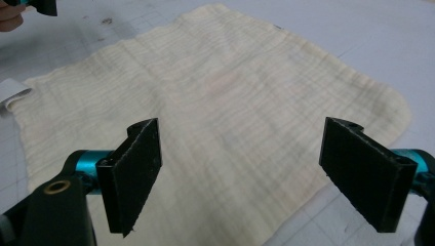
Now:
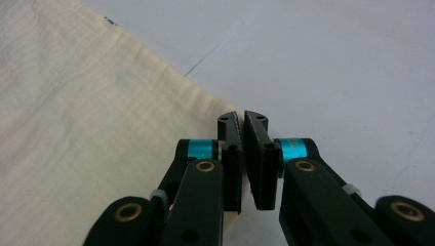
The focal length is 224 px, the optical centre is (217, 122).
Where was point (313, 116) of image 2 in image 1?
out of view
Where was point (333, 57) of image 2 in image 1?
out of view
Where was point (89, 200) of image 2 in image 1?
[283, 115]
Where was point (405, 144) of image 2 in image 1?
out of view
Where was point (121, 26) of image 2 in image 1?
[286, 29]
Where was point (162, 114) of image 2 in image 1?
[327, 79]
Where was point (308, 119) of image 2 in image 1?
out of view
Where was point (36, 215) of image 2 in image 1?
[248, 117]
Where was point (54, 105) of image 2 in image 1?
[247, 65]
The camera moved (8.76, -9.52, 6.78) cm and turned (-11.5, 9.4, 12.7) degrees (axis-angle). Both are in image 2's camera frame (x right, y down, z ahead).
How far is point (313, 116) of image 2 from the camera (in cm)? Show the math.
Match in image 1: out of view, so can't triangulate
Estimated depth: about 12.9 cm
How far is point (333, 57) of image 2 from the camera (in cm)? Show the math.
Match in image 1: out of view, so can't triangulate
Estimated depth: about 14.6 cm
